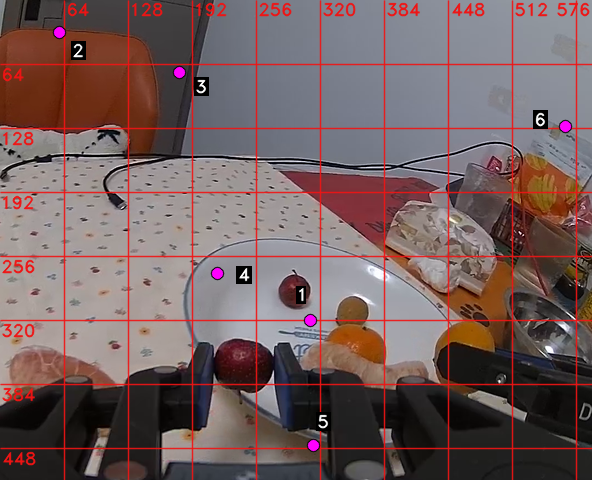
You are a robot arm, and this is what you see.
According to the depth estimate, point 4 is 29.4 centimetres from the camera.
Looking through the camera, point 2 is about 75.0 centimetres away.
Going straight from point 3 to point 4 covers 167.0 centimetres.
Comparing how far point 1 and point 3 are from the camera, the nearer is point 1.
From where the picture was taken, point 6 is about 69.6 centimetres away.
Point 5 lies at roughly 22.0 centimetres from the camera.
